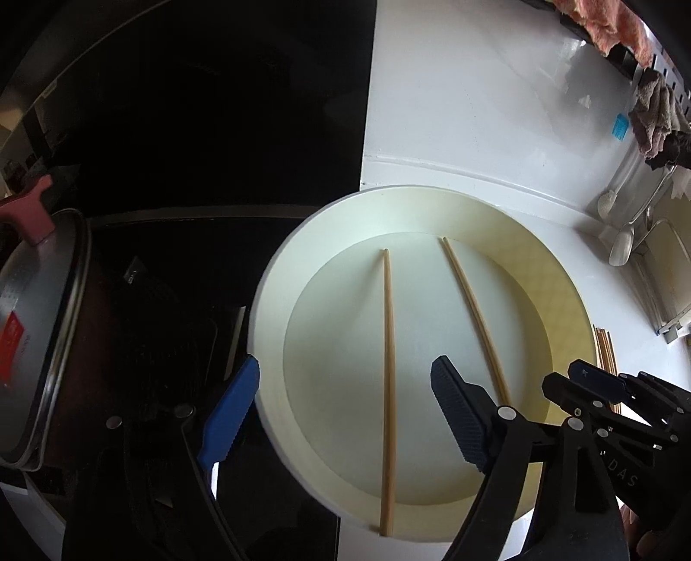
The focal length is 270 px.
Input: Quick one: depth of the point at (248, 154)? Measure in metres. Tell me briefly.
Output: Around 0.252 m.
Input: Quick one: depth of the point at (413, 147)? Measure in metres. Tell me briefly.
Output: Around 0.319 m.
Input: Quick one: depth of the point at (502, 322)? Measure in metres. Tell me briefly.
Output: Around 0.227 m.
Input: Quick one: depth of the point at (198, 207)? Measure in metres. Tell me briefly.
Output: Around 0.314 m.
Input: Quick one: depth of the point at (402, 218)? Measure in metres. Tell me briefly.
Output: Around 0.260 m.
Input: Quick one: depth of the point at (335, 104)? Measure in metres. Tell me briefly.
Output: Around 0.205 m.
